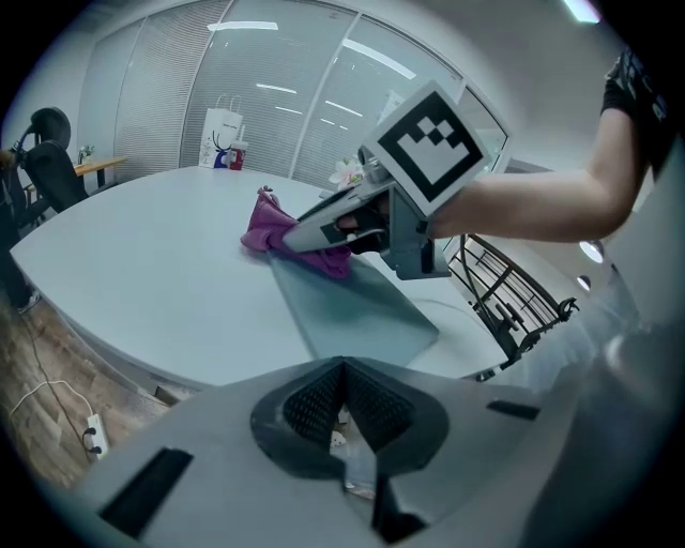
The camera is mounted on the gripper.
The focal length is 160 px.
Say whether the spot at pixel [246, 319] sits closer to the lens than the spot at pixel [278, 277] does. (yes/no) Yes.
What's the distance between the spot at pixel [445, 380] and the notebook at [352, 304]? 4.6 in.
What's the camera's distance to the spot at pixel [363, 230]? 5.5 in.
If I'm looking through this camera, how far away is the notebook at [352, 304]? 6.7 in.
does the spot at pixel [445, 380] sit further than 1.2 in away from the lens
(yes/no) Yes.
